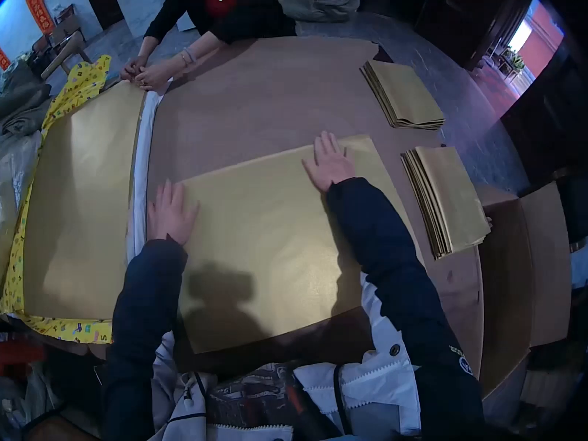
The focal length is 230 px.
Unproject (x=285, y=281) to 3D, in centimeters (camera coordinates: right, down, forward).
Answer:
(-1.4, 11.0, 39.9)

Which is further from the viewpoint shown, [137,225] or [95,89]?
[95,89]

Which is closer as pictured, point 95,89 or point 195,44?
point 195,44

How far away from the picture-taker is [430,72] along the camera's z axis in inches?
61.99

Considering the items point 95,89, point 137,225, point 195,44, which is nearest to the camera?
point 137,225

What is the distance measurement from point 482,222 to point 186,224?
2.249ft

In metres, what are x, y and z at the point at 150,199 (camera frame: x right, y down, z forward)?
(-0.306, -0.047, 0.412)

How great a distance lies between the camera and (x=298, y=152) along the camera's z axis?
474 mm

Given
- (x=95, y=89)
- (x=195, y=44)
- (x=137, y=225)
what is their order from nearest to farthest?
(x=137, y=225) → (x=195, y=44) → (x=95, y=89)

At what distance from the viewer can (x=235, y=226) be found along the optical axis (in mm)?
415

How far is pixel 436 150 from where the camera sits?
473mm

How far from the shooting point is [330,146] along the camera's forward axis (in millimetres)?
468

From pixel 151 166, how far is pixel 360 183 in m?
0.455

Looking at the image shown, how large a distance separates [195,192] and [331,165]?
27.6cm

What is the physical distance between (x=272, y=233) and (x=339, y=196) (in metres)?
0.142

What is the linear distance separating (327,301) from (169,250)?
30.1cm

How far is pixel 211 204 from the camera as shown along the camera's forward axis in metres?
0.420

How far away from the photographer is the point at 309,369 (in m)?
0.250

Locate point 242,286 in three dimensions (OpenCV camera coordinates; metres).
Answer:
(-0.091, 0.119, 0.388)

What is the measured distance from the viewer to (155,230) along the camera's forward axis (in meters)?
0.370

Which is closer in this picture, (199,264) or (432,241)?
(199,264)

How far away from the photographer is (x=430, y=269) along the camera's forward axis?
0.433 metres

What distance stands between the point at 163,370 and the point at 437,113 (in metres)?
0.827
